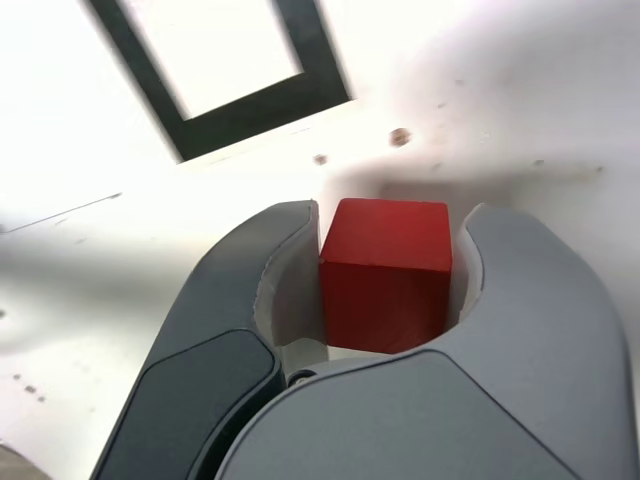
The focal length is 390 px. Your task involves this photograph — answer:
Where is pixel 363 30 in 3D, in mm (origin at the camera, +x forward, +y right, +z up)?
(154, 18, 83)

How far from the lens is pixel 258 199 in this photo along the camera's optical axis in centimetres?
20.8

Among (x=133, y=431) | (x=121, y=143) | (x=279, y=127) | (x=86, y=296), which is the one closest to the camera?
(x=133, y=431)

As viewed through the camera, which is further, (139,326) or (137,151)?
(139,326)

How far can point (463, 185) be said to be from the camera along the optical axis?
0.181 meters

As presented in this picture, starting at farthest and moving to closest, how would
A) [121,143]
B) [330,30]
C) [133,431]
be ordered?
1. [121,143]
2. [330,30]
3. [133,431]

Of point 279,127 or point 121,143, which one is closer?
point 279,127

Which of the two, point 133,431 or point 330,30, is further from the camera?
point 330,30

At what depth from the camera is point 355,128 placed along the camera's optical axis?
0.176 meters

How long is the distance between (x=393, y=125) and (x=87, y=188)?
179mm

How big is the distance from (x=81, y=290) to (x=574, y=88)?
0.319 m

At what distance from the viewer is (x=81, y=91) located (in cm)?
19.4

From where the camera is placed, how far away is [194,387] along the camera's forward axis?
0.219 feet

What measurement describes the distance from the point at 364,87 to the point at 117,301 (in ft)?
0.758

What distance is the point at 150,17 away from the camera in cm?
16.7

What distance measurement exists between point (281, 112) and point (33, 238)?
0.205 metres

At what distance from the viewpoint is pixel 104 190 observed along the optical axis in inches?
8.93

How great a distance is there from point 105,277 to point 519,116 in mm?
267

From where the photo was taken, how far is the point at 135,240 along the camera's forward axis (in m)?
0.244

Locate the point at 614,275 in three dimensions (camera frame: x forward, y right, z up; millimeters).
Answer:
(190, 146, -17)

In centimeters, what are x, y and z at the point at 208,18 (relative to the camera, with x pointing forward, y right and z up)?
(16.3, -4.6, 9.3)

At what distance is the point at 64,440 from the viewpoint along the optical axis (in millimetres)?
454

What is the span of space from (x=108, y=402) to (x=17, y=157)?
0.256m
